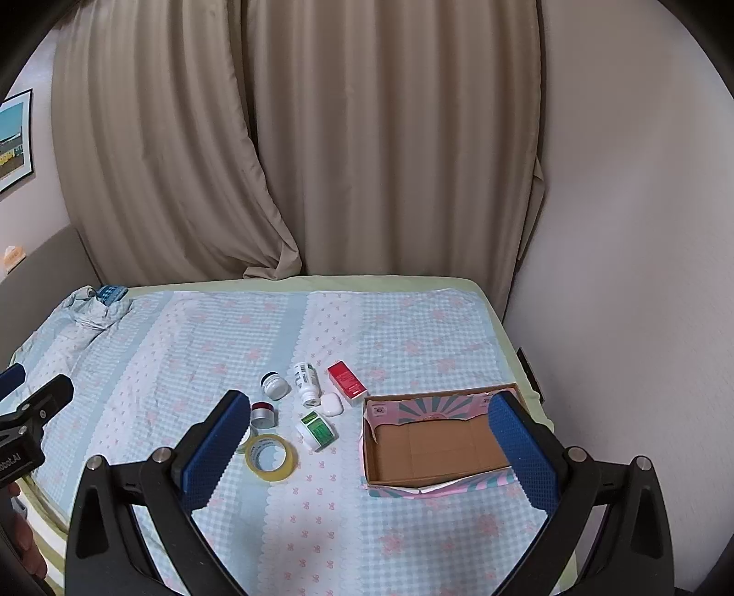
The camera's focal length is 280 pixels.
How far is the surface at (383, 265) from the surface at (388, 204) in centimeters? Just the number.
23.5
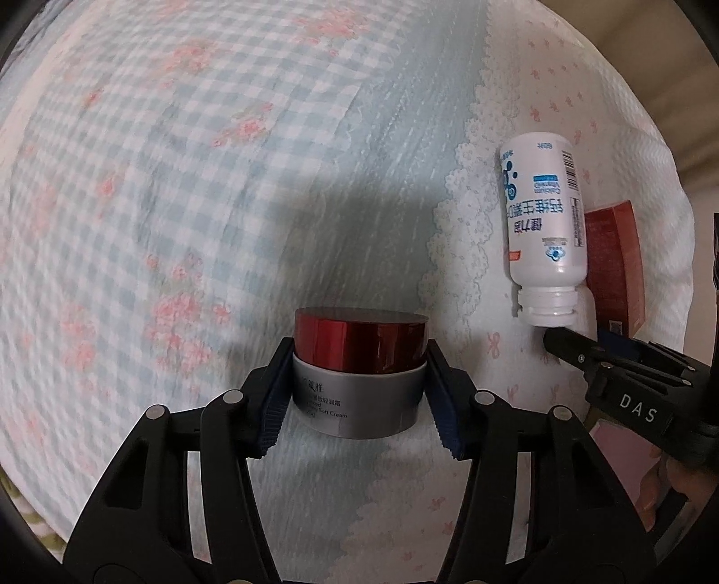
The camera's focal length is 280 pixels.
How far is the surface at (404, 131) from the surface at (317, 370) in centimeters? Just the number.
11.3
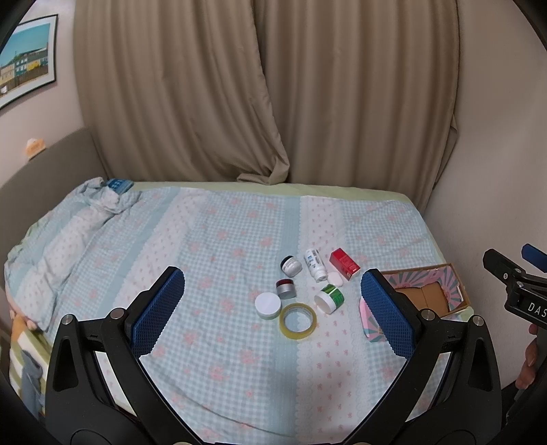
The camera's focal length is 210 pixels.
How far is the surface at (266, 118) from the surface at (228, 386) in centimeters? Just the number.
91.2
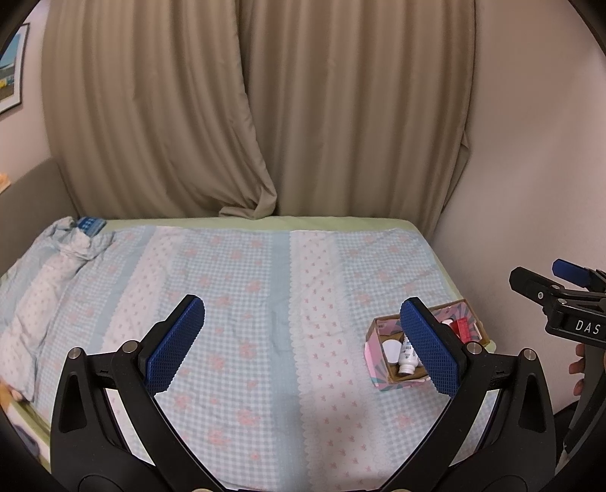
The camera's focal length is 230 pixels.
How far is the surface at (249, 312) from the surface at (213, 99) in centimeters? Just the number.
74.7
